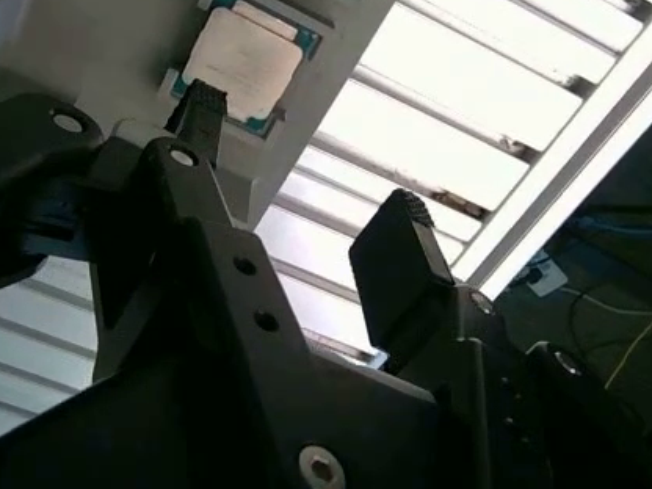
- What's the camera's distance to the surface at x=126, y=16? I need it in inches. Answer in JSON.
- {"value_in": 10.2}
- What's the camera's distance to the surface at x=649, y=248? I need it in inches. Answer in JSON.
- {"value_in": 53.0}
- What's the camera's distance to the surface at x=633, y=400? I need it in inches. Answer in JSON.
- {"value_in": 66.2}
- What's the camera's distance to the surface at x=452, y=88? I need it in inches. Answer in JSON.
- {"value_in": 11.6}
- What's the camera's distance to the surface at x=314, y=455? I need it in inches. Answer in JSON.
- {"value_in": 2.6}
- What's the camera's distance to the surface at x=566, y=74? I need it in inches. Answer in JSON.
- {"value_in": 11.6}
